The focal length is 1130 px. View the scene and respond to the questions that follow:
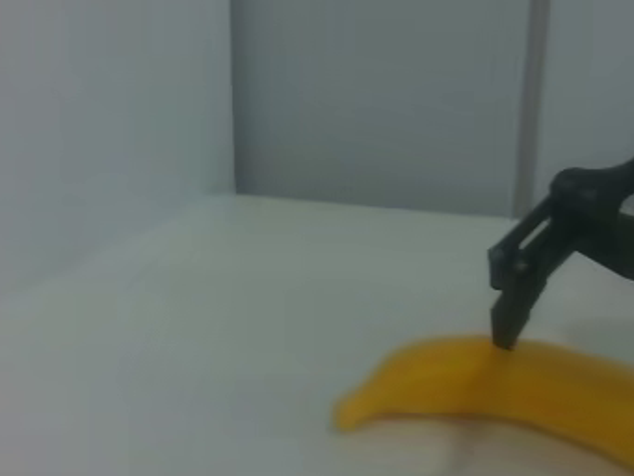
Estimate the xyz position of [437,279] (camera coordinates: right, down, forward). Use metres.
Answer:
(0.074, 0.026, 0.706)

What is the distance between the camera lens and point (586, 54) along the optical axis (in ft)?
2.80

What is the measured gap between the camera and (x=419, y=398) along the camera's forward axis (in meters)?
0.51

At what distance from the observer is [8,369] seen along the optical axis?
0.57 metres

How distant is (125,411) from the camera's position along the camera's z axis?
52.5 cm

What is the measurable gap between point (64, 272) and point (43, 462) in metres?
0.26

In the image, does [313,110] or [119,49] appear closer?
[119,49]

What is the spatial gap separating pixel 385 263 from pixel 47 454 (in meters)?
0.31

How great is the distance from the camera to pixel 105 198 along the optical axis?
0.76m

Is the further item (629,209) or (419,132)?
(419,132)

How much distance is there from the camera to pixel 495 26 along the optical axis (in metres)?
0.86

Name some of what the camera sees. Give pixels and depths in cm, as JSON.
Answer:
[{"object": "banana", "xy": [460, 376], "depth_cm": 50.3}]

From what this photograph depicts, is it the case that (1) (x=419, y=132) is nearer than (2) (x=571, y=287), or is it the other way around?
(2) (x=571, y=287)

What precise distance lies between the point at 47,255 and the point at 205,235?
0.14 m

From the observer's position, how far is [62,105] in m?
0.70

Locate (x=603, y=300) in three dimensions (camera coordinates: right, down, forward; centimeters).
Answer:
(16.3, 3.6, 66.6)

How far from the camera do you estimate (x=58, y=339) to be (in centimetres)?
61.4

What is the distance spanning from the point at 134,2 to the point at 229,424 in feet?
1.21
